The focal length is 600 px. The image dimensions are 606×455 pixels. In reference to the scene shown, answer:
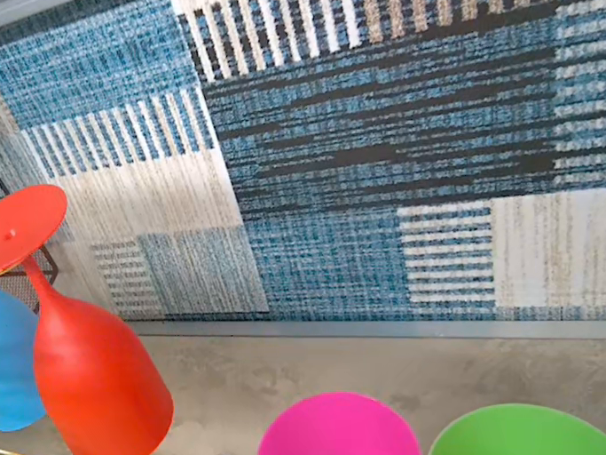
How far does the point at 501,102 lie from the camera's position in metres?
0.52

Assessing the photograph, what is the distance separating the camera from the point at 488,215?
1.902 ft

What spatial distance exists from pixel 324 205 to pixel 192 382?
0.21 m

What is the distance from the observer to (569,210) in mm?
566

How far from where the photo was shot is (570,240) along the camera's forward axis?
581 mm

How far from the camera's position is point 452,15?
490 millimetres

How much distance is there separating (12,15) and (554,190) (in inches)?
17.59

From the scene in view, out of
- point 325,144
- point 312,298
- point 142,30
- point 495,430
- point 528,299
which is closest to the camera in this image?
point 495,430

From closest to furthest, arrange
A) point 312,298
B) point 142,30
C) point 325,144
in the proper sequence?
point 142,30 → point 325,144 → point 312,298

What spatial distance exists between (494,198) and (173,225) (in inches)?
11.48

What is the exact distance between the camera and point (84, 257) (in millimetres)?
696

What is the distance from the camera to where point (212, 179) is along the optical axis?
602mm

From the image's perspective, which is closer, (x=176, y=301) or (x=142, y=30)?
(x=142, y=30)

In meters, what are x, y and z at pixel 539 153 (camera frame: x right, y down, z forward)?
(0.163, -0.048, 0.542)

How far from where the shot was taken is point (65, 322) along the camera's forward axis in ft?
1.15

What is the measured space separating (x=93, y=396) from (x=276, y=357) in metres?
0.28

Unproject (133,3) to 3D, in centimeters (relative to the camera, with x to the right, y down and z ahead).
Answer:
(-14.3, -17.6, 50.6)

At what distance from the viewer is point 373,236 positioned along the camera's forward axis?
0.61 meters

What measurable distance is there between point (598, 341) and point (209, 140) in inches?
13.81

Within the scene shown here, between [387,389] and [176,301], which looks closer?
[387,389]

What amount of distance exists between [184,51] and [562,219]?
0.33 m

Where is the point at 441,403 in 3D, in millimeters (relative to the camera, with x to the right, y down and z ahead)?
(105, 139, 550)
